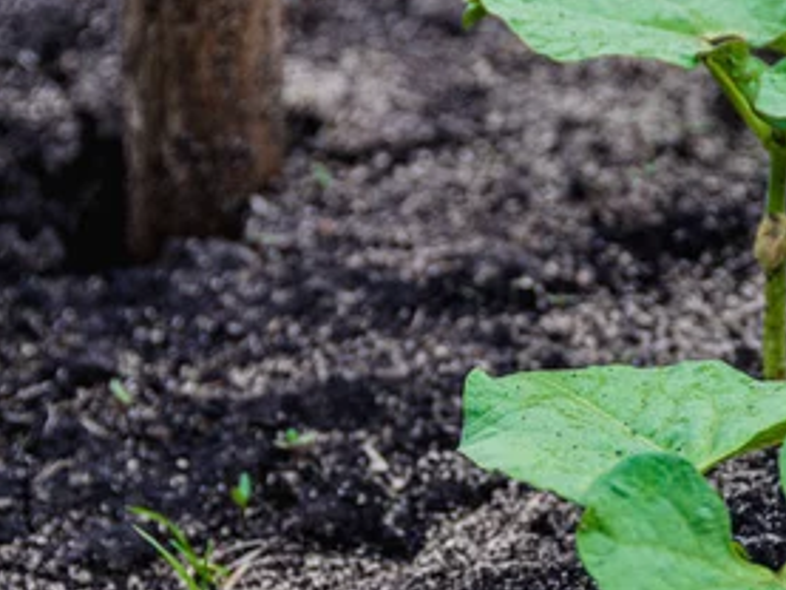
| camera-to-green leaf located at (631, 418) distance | 429 millimeters |
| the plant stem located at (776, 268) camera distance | 482 millimeters |
